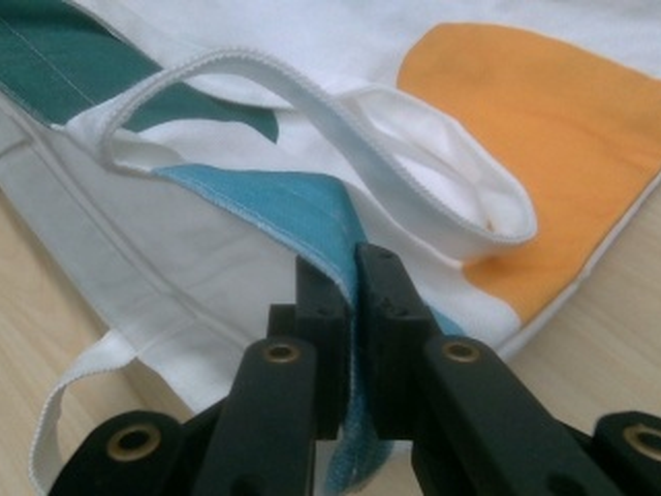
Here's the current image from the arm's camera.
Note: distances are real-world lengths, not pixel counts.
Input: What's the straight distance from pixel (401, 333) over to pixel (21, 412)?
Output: 18.8 centimeters.
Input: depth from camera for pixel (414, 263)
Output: 18.7 centimeters.
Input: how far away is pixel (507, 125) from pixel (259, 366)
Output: 22.5 centimeters.
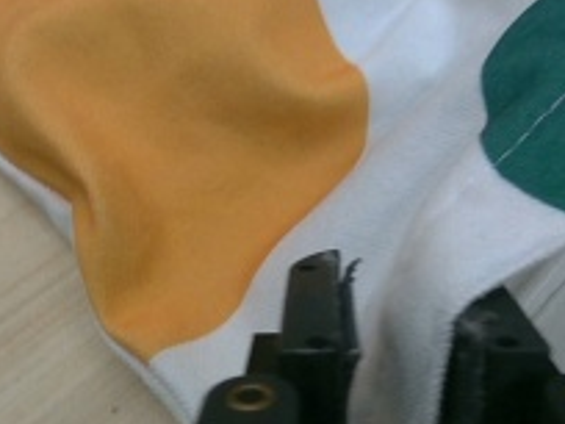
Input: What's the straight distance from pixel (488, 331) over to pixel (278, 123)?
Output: 11.1 centimeters.
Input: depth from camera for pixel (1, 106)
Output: 17.9 centimeters.
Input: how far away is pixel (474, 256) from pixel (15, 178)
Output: 14.2 centimeters.
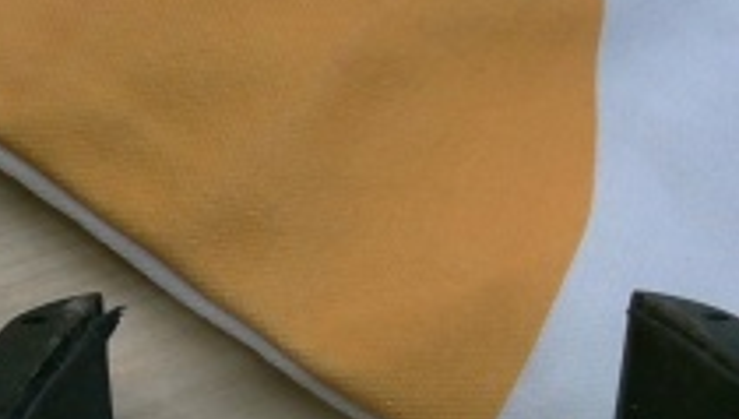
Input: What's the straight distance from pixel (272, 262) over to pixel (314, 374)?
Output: 2.2 centimeters.
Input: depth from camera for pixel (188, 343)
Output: 12.9 centimeters.
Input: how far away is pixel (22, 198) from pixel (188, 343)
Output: 3.8 centimeters.
